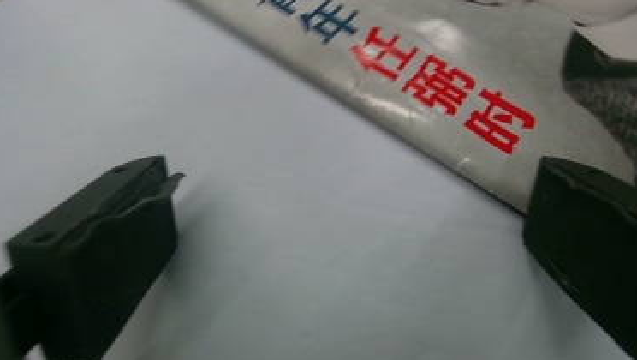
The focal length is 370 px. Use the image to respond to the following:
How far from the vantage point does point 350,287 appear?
0.300ft

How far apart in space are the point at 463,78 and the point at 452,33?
0.058 feet

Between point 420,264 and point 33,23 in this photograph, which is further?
point 33,23

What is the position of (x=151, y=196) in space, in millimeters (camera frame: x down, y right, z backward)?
(3, -34, -76)

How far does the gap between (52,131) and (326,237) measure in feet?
0.281

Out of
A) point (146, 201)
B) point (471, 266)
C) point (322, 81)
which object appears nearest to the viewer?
point (146, 201)

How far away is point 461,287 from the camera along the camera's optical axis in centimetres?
9.1

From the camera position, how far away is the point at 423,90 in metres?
0.111

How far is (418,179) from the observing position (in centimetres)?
10.2

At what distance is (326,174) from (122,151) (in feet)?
0.191

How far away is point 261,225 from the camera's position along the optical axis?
0.320 feet

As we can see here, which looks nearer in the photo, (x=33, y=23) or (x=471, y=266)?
(x=471, y=266)

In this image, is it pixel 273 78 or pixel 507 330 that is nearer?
pixel 507 330

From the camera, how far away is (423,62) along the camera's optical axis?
115 mm

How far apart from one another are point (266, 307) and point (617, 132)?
4.24 inches

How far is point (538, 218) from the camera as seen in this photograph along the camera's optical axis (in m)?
0.083

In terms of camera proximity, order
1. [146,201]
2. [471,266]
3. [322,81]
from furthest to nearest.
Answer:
[322,81]
[471,266]
[146,201]

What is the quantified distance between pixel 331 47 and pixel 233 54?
31 mm

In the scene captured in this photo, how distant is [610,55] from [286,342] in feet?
0.429

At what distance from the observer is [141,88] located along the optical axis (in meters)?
0.114

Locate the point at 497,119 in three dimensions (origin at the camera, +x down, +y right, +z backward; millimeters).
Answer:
(-18, 53, -108)

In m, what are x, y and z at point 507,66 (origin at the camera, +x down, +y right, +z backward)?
(-0.036, 0.060, -0.115)

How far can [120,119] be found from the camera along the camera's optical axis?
0.110 m
